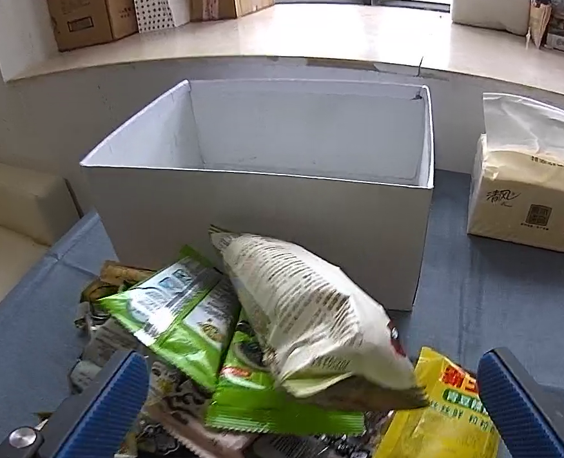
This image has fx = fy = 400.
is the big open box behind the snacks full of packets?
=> No, the part of its inside that's visible looks empty.
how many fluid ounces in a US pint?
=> 16 US fluid ounces
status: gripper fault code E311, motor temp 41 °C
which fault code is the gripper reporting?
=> The gripper is reporting fault code E311.
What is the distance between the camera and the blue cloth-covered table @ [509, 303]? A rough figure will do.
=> 30 cm
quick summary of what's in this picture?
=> A gripper is over a pile of snack packets in front of an open box on a blue-covered table, with a tissue pack off to the right.
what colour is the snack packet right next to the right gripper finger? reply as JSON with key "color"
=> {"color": "yellow"}
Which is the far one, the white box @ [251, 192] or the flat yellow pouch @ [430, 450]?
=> the white box
